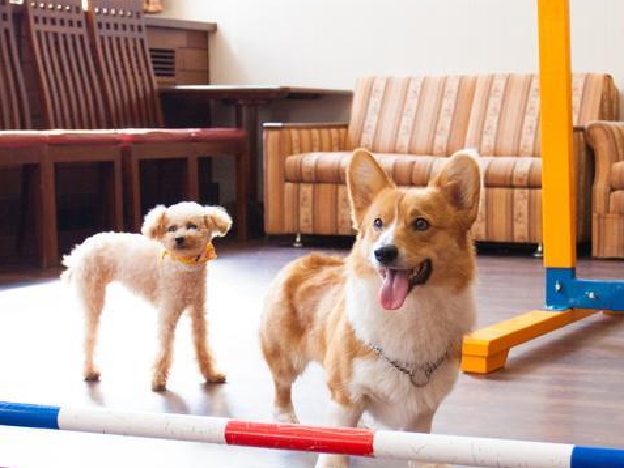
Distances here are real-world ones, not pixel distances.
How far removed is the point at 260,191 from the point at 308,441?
5626mm

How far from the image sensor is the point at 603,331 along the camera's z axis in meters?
3.99

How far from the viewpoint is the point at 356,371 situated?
230 cm

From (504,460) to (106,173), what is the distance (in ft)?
15.3

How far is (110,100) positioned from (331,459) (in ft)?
15.5

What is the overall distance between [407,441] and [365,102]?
17.0 ft

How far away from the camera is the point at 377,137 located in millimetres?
6692

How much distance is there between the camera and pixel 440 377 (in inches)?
90.9

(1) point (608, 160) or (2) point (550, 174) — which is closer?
(2) point (550, 174)

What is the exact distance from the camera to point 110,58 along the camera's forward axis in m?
6.83

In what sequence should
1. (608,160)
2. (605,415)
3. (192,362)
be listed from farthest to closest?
(608,160), (192,362), (605,415)

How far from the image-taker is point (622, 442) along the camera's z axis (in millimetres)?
2580

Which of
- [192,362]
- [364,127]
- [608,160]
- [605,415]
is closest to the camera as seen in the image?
[605,415]

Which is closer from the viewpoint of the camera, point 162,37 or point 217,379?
point 217,379

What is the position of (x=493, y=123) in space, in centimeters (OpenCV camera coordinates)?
(98, -59, 635)

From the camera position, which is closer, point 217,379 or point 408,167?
point 217,379

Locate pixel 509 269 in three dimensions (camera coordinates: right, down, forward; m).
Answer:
(0.90, 0.16, 5.40)

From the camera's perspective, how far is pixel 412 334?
2266mm

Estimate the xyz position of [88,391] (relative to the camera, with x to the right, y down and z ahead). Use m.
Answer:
(-0.57, 0.40, 3.14)

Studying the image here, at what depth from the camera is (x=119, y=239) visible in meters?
3.38

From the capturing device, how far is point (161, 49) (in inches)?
289

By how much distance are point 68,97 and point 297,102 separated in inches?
60.4

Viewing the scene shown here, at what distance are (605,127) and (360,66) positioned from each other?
6.65 feet
